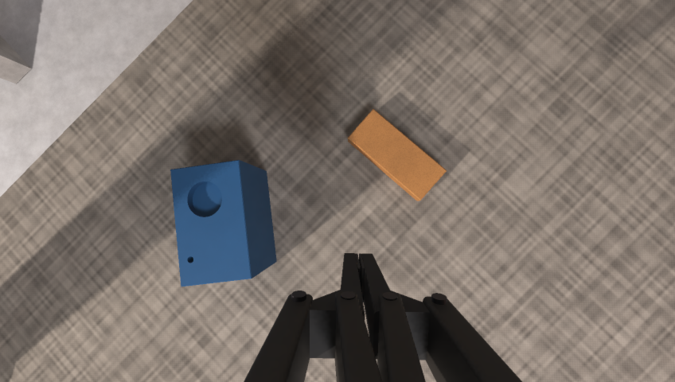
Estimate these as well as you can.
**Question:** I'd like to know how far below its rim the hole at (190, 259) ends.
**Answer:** 0.5 centimetres

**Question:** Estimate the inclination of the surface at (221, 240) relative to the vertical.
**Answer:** 90 deg

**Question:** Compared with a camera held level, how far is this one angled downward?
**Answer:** 85 deg

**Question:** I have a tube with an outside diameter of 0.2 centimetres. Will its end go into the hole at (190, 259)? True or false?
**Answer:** true

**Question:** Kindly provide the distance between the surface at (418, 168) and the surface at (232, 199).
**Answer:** 14.9 centimetres

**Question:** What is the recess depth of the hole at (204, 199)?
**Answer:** 0.7 centimetres

